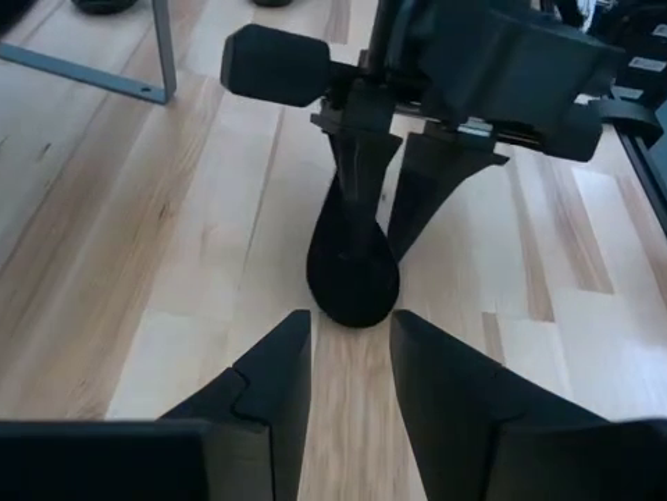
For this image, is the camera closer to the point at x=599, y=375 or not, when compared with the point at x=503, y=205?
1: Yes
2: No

1: Yes

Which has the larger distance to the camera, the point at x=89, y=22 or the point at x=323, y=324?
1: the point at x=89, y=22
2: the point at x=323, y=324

1: the point at x=89, y=22

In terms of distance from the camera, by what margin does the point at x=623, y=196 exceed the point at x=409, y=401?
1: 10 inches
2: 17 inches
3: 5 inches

1: 10 inches

